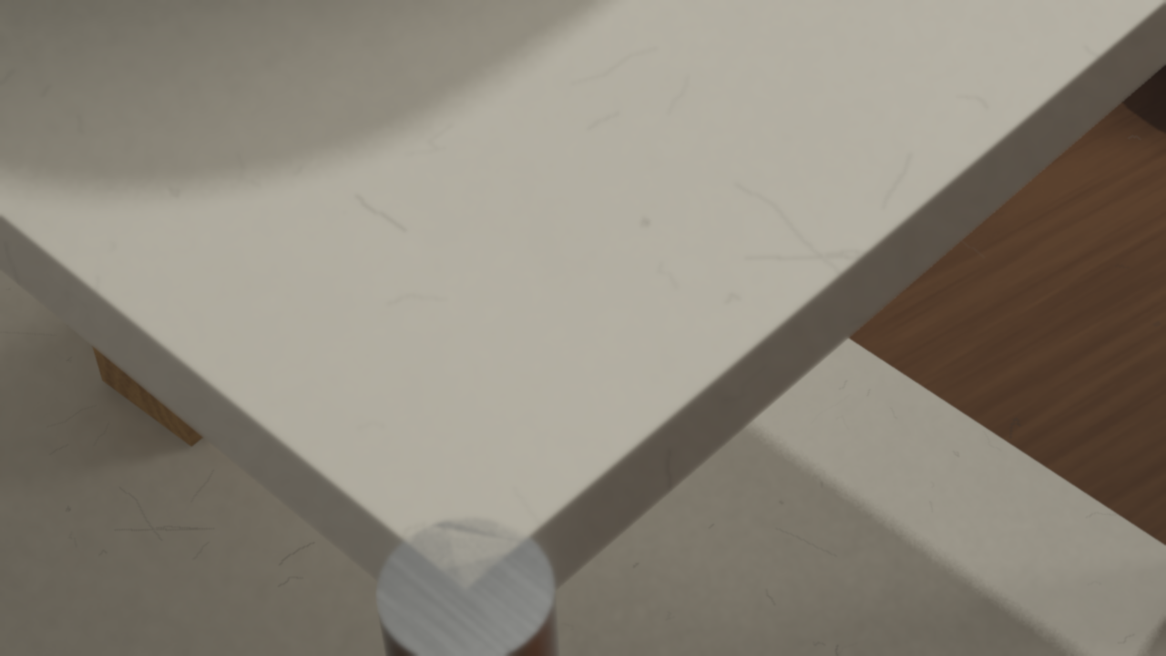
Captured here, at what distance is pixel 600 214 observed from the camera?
25.5 cm

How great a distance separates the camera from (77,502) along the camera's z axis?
494mm

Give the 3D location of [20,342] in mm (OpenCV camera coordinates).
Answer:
(-130, 3, 526)

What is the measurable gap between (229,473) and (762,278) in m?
0.271

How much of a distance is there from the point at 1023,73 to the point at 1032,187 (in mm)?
303

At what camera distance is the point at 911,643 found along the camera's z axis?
1.519 ft

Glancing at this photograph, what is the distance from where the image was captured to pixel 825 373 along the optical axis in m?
0.512

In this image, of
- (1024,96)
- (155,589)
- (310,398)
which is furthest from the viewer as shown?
(155,589)

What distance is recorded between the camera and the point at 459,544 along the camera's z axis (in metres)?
0.225

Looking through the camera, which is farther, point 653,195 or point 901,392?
point 901,392

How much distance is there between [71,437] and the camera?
50.6 centimetres

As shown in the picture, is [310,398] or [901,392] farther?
[901,392]

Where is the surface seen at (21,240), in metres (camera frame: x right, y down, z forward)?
(-0.064, -0.010, 0.258)

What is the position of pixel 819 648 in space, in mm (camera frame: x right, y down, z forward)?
(48, 65, 463)

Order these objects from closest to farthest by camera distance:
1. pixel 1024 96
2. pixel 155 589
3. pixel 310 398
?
pixel 310 398 < pixel 1024 96 < pixel 155 589

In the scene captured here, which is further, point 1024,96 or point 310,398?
point 1024,96

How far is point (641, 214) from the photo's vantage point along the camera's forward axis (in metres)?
0.255

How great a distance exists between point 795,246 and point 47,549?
27.8 centimetres

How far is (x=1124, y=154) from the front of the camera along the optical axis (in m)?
0.573

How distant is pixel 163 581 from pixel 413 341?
0.251 meters

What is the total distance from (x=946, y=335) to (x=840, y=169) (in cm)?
28.2

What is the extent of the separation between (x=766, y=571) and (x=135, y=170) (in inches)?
9.52

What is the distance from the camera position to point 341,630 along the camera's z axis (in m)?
0.470
